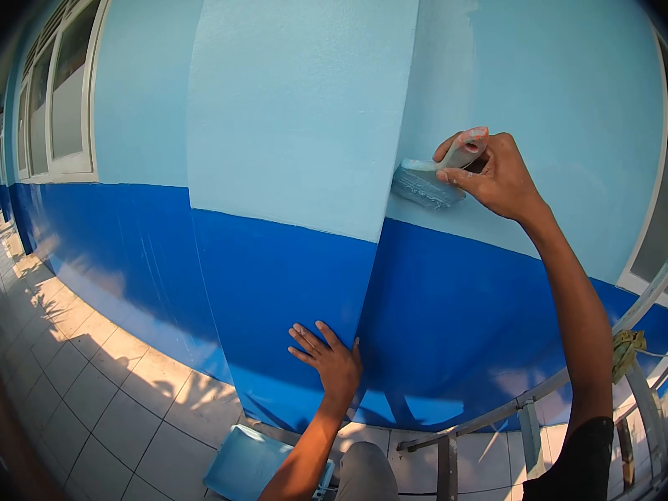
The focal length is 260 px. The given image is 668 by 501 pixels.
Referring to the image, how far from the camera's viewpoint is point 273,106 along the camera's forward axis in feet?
0.96

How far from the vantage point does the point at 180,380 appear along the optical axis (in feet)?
2.84

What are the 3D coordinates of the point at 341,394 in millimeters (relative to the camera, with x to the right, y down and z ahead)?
(14, 273, 435)

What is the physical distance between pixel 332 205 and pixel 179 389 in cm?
103.7

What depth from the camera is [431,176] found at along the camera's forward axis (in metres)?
0.31

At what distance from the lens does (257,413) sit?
76.4cm

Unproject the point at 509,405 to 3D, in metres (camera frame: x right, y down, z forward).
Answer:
(0.450, 0.392, 0.453)

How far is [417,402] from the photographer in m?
0.74

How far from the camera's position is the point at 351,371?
0.45 metres

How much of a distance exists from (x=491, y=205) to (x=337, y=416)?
41.8 centimetres

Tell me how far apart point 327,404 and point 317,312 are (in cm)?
18.1

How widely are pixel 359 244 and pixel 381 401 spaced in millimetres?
651

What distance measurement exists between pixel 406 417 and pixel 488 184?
0.89 metres

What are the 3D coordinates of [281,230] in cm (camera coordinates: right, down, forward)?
(-7.8, -2.9, 37.7)

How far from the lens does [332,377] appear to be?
0.45 metres

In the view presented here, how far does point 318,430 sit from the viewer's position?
37.4 cm

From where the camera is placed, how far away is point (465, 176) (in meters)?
0.24

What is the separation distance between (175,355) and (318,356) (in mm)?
861
